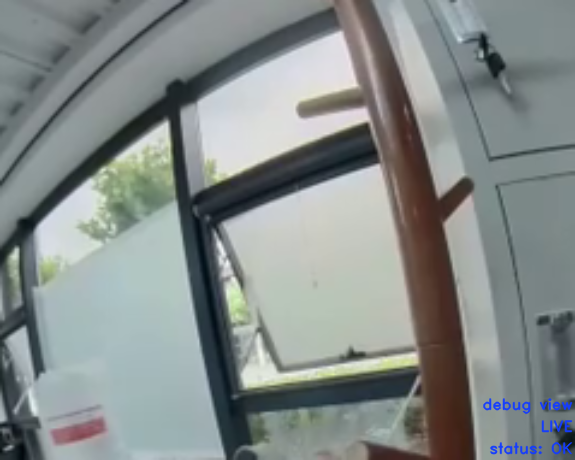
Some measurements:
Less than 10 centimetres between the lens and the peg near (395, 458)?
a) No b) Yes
a
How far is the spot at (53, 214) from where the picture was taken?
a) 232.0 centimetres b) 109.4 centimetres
a
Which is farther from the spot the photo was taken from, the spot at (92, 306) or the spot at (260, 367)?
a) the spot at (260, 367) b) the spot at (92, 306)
b
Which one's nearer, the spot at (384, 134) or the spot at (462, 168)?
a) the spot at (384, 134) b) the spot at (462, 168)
a
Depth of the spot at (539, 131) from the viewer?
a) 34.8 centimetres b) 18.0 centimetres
a
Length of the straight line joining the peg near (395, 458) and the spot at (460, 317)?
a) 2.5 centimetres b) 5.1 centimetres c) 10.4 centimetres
c
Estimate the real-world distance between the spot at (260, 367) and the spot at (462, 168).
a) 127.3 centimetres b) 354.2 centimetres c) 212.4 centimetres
a
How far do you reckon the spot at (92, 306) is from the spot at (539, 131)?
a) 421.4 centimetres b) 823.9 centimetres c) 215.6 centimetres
c
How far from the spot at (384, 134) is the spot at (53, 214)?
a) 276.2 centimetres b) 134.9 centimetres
a
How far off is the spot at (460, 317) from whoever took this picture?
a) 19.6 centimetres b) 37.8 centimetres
a
